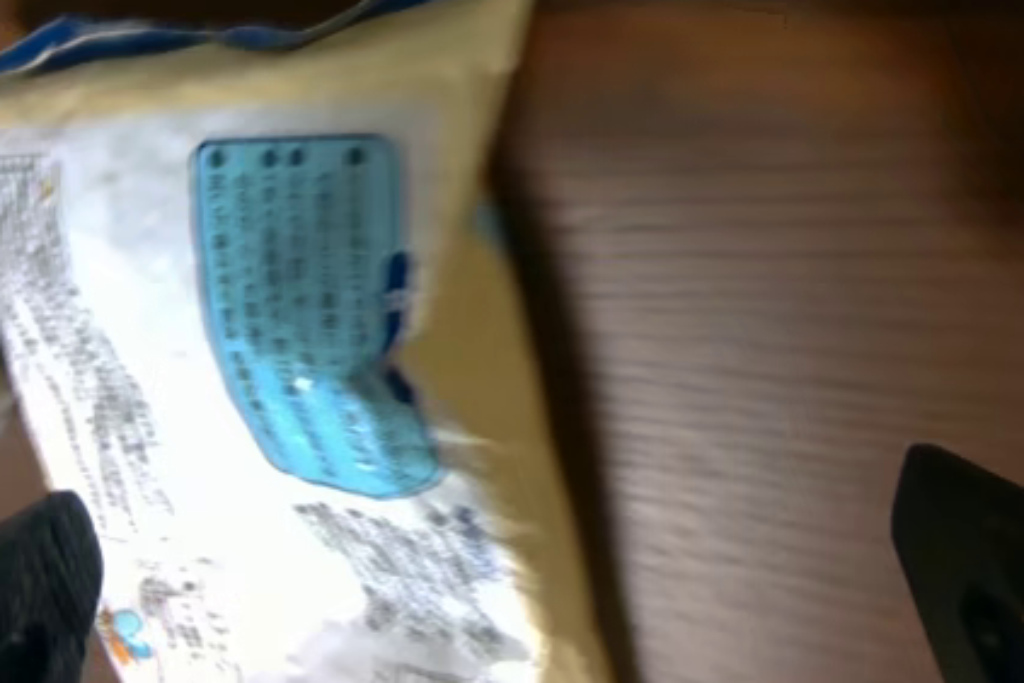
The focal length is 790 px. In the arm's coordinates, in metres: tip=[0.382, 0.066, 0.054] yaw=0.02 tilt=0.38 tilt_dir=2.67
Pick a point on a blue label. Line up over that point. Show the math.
Blue label: pixel (308, 303)
Going straight down, the gripper lands at: (582, 350)
Gap right in the image: about -0.033 m
Gap up in the image: about 0.020 m
Image right, in the arm's axes = (cos(yaw), sin(yaw)) = (cos(0.02), sin(0.02)) = (1.000, 0.020)
Image up, in the arm's axes = (-sin(yaw), cos(yaw)) = (-0.020, 1.000)
Move = gap right * image right + gap up * image up = -0.033 * (1.000, 0.020) + 0.020 * (-0.020, 1.000) = (-0.033, 0.019) m
New position = tip + move = (0.382, 0.066) + (-0.033, 0.019) = (0.349, 0.085) m
Distance to move = sqrt((-0.033)^2 + 0.019^2) = 0.038 m
Lined up to begin with (within 0.02 m)? 0.038 >= 0.02, so no
